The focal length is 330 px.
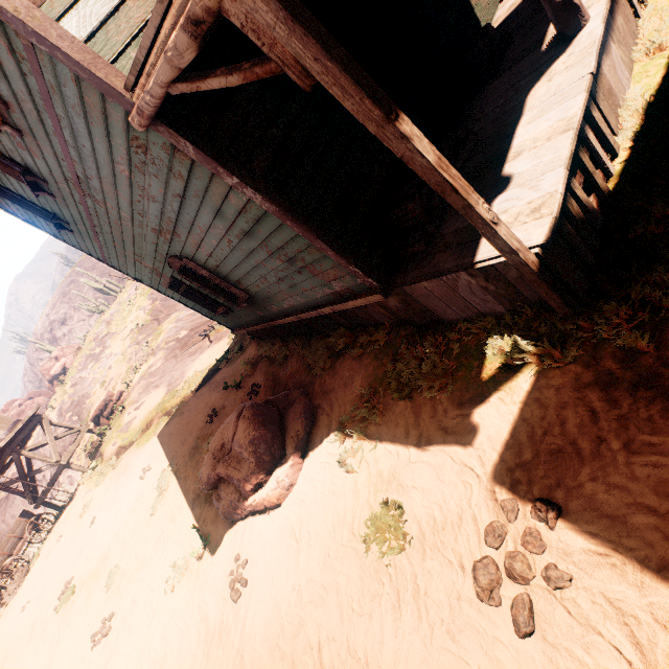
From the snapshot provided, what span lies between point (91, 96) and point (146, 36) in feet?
4.10

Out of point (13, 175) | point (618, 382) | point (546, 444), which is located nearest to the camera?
point (618, 382)

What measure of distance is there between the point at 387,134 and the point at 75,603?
1365cm

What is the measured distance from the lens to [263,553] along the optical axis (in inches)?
214

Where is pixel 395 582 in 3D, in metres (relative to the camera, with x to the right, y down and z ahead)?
(0.61, 2.48, 3.34)

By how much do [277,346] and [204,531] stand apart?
4.78 meters

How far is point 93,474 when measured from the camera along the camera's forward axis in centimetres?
1522

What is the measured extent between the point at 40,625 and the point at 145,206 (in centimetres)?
1320

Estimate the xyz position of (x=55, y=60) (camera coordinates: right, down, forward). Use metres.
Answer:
(-2.41, -2.37, 2.89)

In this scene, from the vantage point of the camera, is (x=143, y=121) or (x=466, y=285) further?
(x=466, y=285)

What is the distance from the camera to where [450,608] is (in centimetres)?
281

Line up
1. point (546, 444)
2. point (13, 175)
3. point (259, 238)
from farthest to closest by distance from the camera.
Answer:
point (13, 175) → point (259, 238) → point (546, 444)

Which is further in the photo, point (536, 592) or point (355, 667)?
point (355, 667)

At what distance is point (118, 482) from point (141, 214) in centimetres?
1228

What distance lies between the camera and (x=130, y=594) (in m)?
7.74

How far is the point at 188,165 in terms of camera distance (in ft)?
11.6

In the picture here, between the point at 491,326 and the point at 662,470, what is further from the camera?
the point at 491,326

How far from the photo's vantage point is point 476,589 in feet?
8.59

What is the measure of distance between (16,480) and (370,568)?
59.8ft

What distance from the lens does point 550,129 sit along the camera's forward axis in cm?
323

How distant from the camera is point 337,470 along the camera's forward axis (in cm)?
497

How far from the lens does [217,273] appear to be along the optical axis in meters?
6.42

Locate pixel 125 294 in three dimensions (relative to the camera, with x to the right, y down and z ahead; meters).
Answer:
(-21.29, -4.11, 34.16)
